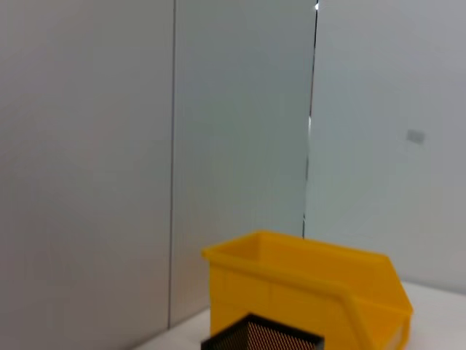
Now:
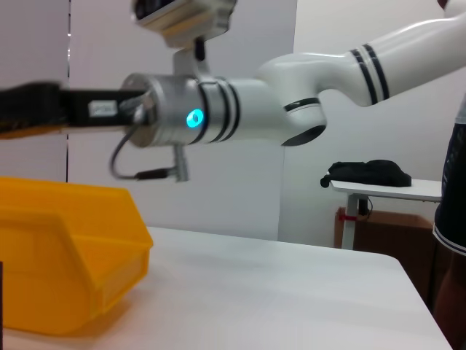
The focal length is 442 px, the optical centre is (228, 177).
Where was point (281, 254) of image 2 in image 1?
out of view
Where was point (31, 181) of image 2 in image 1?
[298, 239]
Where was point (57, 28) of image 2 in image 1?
[303, 91]
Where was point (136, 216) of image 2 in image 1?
[396, 281]
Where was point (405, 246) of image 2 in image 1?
out of view
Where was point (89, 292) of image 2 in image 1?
out of view
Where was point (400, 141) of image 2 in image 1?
out of view
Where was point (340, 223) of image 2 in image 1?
out of view
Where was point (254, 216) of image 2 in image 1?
out of view
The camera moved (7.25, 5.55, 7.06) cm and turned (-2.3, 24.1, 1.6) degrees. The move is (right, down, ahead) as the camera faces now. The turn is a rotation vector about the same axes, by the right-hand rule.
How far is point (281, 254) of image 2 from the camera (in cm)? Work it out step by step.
Same point in image 1: out of view, so can't triangulate
Depth by eye: about 70.2 cm
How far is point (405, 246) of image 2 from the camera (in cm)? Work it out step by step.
Same point in image 1: out of view, so can't triangulate
Depth by eye: about 234.5 cm
